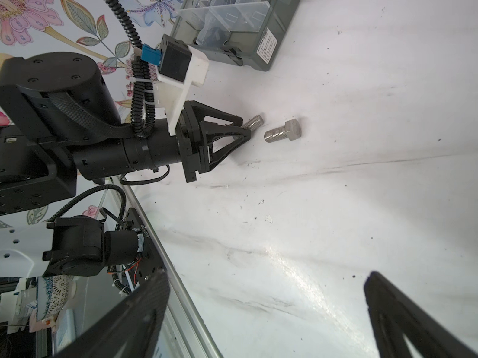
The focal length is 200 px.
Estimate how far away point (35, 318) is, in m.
0.572
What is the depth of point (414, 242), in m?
0.175
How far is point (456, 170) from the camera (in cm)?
16.8
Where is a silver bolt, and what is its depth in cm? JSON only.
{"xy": [291, 131], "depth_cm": 24.5}
